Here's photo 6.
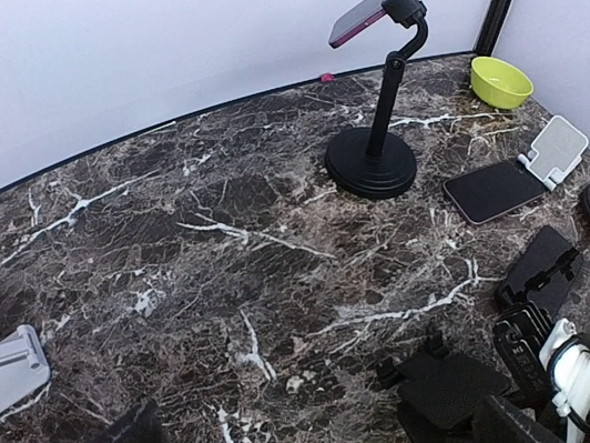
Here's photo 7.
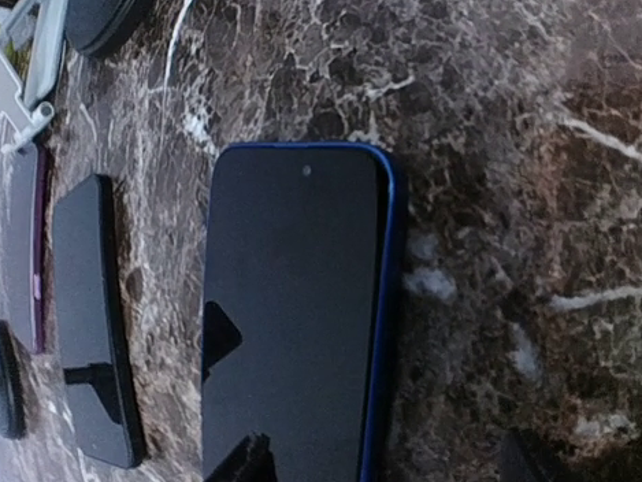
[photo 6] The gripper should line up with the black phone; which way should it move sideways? right
